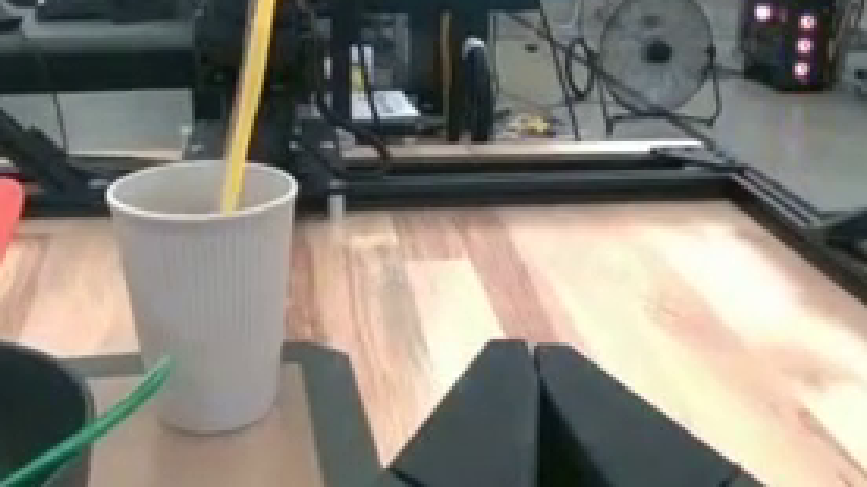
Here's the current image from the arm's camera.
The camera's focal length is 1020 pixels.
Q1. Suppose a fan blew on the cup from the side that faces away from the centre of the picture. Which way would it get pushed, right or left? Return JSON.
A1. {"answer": "right"}

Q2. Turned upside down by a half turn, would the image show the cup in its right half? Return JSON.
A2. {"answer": "yes"}

